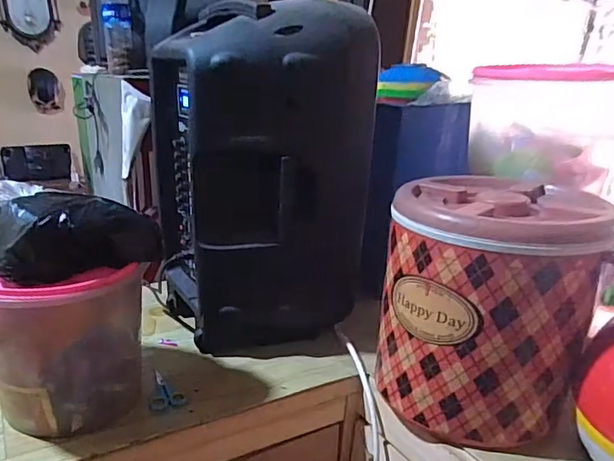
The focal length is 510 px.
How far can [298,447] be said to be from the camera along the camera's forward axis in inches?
33.27

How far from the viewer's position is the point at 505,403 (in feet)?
2.209

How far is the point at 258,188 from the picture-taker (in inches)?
31.38

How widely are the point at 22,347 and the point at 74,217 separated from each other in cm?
18.9

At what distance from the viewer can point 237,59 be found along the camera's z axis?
2.438ft

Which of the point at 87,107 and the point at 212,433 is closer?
the point at 212,433

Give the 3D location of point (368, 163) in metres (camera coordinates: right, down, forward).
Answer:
(0.095, -0.105, 0.878)

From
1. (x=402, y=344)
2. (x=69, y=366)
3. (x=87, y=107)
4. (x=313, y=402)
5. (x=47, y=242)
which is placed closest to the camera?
(x=47, y=242)

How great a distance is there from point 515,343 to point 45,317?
0.598 metres

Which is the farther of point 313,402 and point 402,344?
point 313,402

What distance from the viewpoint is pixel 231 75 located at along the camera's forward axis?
74.3 cm

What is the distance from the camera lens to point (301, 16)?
0.777 m

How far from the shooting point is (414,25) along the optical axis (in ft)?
4.819

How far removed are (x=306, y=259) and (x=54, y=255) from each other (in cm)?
39.9

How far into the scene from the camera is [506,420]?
2.249 feet

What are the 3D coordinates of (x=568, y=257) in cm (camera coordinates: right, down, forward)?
(29.2, 3.5, 62.1)

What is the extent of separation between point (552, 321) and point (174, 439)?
527 millimetres

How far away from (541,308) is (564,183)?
1.070 ft

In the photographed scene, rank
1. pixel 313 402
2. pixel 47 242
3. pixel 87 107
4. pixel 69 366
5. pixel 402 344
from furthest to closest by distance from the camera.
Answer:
1. pixel 87 107
2. pixel 313 402
3. pixel 402 344
4. pixel 69 366
5. pixel 47 242

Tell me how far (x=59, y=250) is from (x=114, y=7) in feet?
3.083

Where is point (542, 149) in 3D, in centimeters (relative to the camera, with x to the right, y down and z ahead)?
(37.0, -12.3, 89.5)

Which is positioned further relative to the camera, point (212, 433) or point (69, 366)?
point (212, 433)

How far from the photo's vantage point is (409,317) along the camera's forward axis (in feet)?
2.322
